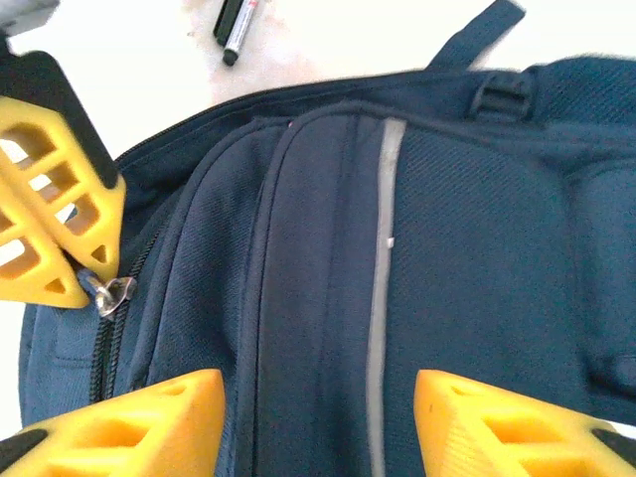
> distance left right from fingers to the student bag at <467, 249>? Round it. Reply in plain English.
The lateral move that lines the hand up with the student bag at <467, 249> is 3 in to the right.
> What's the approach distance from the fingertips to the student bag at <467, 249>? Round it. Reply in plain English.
Along the gripper's pointing direction, the student bag at <467, 249> lies ahead of the fingertips by 4 in.
